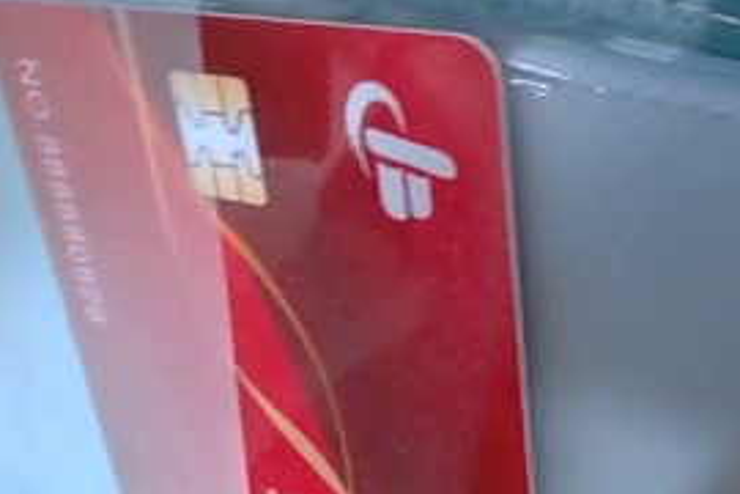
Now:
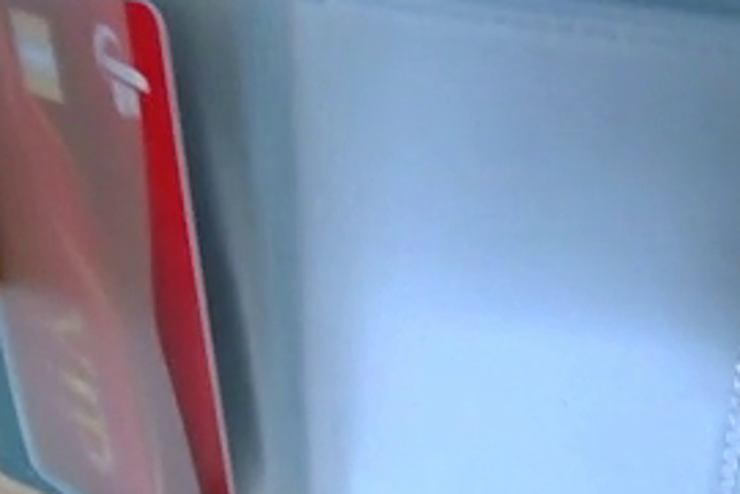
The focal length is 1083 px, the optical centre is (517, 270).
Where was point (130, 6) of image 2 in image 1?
moved
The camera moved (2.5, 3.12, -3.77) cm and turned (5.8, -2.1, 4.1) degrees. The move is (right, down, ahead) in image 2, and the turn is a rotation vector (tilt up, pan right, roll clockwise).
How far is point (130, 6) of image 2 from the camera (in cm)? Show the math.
Same point in image 1: it moved, so can't triangulate
Depth by eye ~ 12.1 cm
